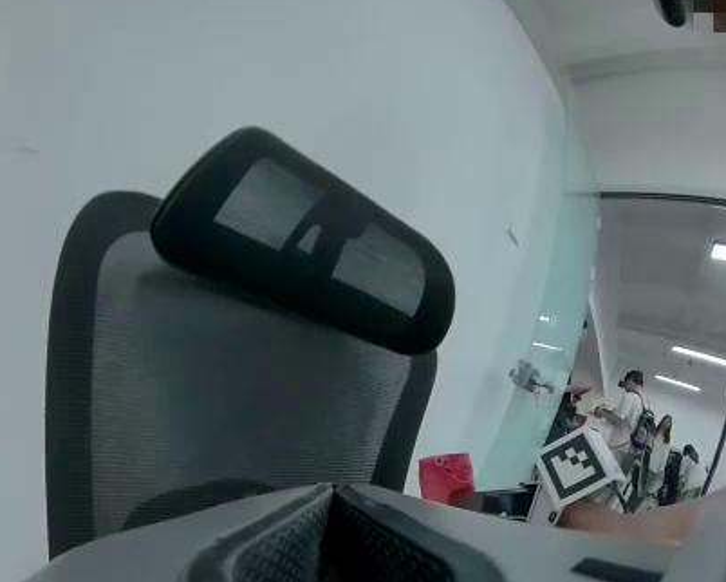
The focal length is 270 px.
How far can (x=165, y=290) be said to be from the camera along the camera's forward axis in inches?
9.58

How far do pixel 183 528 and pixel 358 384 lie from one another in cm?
32.5

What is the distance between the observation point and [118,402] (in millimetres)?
187

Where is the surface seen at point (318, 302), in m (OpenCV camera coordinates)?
(-0.052, 0.013, 0.321)

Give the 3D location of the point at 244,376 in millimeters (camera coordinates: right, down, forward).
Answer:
(-132, 93, 275)

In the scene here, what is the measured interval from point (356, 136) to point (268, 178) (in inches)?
11.83

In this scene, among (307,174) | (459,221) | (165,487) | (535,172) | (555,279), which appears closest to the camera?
(165,487)

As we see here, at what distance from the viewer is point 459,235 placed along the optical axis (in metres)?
0.686

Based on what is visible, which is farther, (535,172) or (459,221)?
(535,172)

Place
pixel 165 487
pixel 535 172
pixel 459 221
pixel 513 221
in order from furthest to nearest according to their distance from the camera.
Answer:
pixel 535 172, pixel 513 221, pixel 459 221, pixel 165 487

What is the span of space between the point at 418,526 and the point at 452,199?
70.0 centimetres

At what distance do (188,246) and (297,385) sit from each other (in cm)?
19.9

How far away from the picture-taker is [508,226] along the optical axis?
2.773 feet

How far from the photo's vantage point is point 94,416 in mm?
167

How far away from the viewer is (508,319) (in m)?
0.865

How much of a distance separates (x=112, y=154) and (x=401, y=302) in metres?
0.430

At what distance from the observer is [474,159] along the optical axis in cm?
72.1

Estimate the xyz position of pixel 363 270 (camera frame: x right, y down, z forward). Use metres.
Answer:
(0.001, -0.026, 0.339)

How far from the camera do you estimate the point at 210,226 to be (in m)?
0.223

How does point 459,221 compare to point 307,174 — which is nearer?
point 307,174

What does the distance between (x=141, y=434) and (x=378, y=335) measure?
0.302 m

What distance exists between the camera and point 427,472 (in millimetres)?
316
